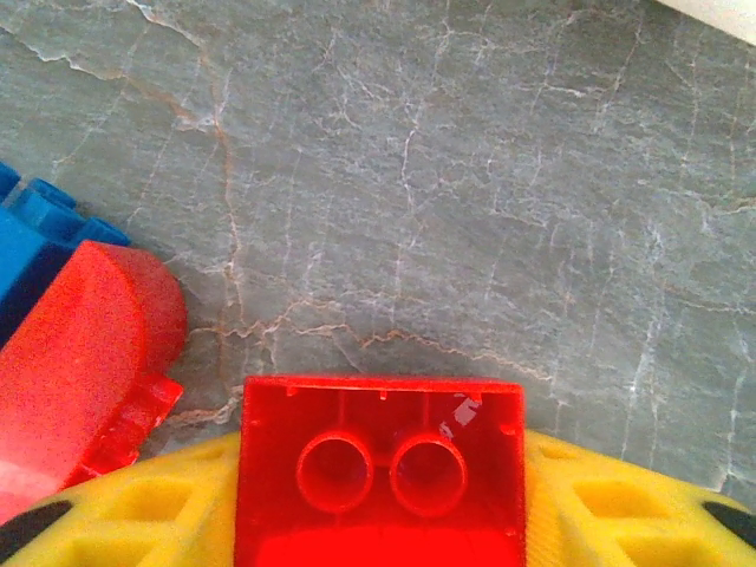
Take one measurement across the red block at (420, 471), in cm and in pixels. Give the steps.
Actual size ≈ 4.7 cm
Edge pixels: (240, 471), (523, 471)
Apparent size = 523 - 240 = 283 px
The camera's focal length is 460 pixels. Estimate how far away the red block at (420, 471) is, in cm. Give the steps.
Depth = focal length · actual size / apparent size = 460 · 4.7 / 283 = 7.6 cm
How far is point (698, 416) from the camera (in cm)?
9.9
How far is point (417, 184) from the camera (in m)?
0.108
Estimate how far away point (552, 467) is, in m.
0.074
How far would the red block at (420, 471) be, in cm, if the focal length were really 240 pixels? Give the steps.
Depth = focal length · actual size / apparent size = 240 · 4.7 / 283 = 4.0 cm
